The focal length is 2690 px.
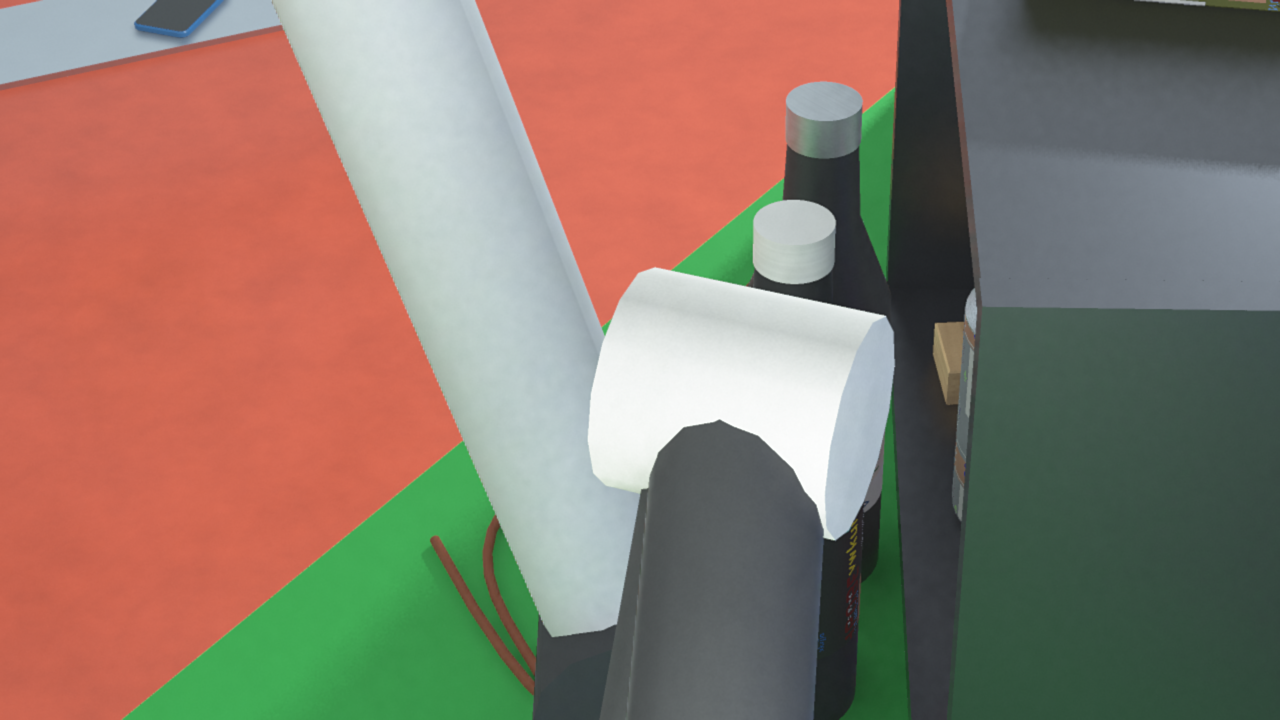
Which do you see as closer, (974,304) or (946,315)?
(974,304)

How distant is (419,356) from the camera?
8.566 ft

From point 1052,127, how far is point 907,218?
459mm

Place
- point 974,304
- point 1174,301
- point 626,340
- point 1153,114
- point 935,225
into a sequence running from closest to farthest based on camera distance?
1. point 626,340
2. point 1174,301
3. point 1153,114
4. point 974,304
5. point 935,225

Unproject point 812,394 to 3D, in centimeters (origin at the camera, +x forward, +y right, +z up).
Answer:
(65.5, 4.2, -0.8)

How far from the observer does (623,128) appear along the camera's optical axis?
2947 mm

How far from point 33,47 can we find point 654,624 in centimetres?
258.6

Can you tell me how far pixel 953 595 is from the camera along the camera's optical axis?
1.141 meters

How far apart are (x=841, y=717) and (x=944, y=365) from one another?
0.212m

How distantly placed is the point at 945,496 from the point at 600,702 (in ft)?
1.060

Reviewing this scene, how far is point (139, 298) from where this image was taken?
269.7 centimetres

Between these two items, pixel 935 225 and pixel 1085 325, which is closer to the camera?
pixel 1085 325

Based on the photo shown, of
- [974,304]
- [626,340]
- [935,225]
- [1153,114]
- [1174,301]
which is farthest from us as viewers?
[935,225]

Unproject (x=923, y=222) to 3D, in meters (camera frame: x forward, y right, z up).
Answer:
(1.302, 0.137, 0.067)

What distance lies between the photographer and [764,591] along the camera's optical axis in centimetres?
63.8

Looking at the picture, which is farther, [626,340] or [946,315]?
[946,315]

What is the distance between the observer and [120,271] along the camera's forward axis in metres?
2.736

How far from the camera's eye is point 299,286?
2710mm

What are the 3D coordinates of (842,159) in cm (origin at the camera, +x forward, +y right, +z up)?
(105.2, 7.9, 7.8)

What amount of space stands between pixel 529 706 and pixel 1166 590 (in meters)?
0.362

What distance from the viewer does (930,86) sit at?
1.257 meters

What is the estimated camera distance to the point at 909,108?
1.265m

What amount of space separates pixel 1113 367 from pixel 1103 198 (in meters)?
0.062
